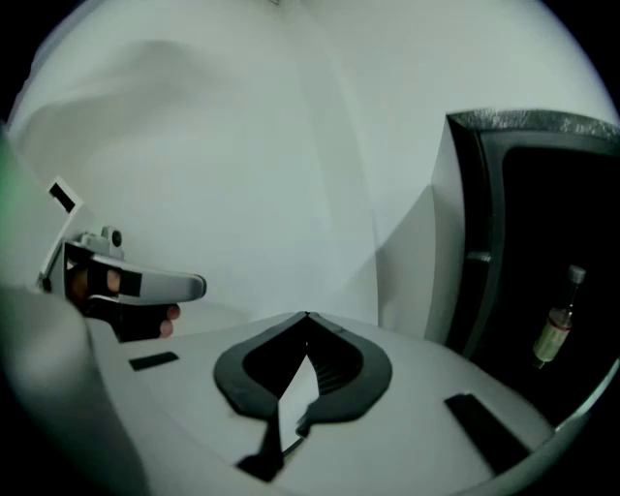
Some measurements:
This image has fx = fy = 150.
Between pixel (263, 300) and pixel (415, 274), the one closer to the camera is pixel (263, 300).
Seen from the camera, pixel (413, 128) lies at a depth of 30.4 centimetres.
In camera coordinates, pixel (255, 159) has a depth of 33.3 centimetres.
The real-world distance between pixel (263, 300) and pixel (224, 309) is approximately 9.8 centimetres.
